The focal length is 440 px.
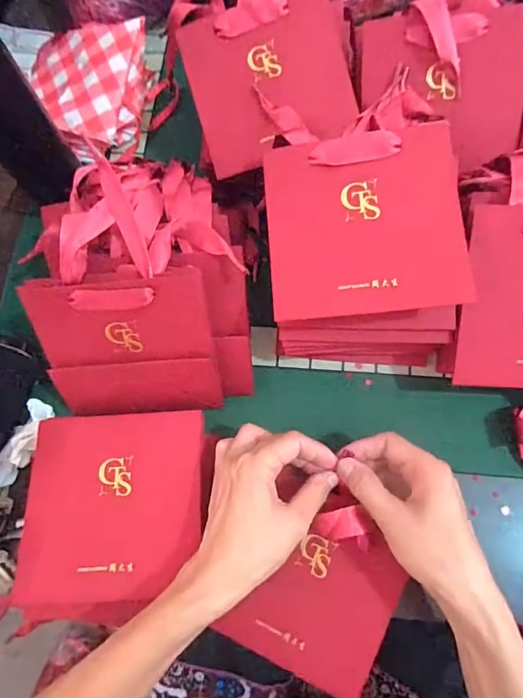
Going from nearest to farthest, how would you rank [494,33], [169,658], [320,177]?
[169,658] → [320,177] → [494,33]

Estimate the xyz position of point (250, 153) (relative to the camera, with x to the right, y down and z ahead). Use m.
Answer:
(-0.010, -0.180, 0.402)

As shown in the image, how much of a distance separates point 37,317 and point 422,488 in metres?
0.312

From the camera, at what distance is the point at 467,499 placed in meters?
0.379

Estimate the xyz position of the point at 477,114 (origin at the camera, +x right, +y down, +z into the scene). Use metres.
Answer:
(0.196, -0.213, 0.397)

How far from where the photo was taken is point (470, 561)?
28.3 centimetres

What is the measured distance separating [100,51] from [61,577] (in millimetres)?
520

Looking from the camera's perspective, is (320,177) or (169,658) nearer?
(169,658)

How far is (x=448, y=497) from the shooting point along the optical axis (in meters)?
0.300

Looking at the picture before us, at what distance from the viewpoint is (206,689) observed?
374mm

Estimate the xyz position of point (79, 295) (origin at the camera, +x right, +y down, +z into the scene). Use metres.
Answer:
(-0.138, -0.041, 0.332)

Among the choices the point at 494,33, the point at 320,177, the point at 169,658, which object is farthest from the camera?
the point at 494,33

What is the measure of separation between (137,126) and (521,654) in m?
0.584

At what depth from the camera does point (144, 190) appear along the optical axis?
358 mm

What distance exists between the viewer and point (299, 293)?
0.321 meters

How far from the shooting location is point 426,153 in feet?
1.063

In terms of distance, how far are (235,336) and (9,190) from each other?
0.326 metres

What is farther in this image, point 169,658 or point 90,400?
point 90,400

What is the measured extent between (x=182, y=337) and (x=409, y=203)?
204 mm

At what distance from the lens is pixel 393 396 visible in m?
0.399

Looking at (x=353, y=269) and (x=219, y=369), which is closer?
(x=353, y=269)

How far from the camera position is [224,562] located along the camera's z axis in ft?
0.929

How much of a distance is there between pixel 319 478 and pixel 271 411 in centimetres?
9.5
